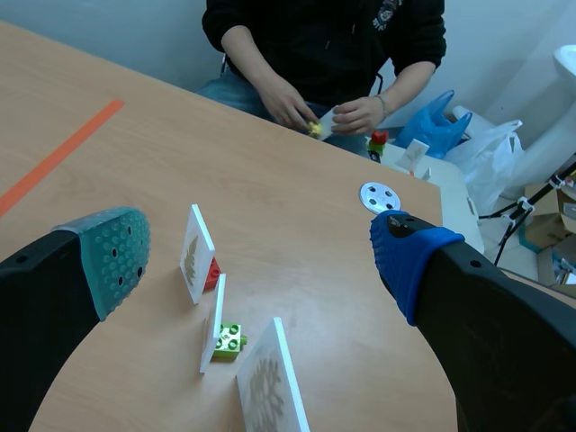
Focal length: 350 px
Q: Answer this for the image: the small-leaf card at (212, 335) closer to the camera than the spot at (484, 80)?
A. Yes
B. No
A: A
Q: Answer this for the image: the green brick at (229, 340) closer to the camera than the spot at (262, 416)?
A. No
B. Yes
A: A
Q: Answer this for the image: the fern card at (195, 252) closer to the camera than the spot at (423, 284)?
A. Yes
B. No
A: B
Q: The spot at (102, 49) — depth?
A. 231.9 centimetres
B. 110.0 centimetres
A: B
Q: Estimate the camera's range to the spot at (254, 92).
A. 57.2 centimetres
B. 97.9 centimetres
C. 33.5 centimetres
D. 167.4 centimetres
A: B
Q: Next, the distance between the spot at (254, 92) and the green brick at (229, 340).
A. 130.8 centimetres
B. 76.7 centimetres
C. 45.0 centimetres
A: B
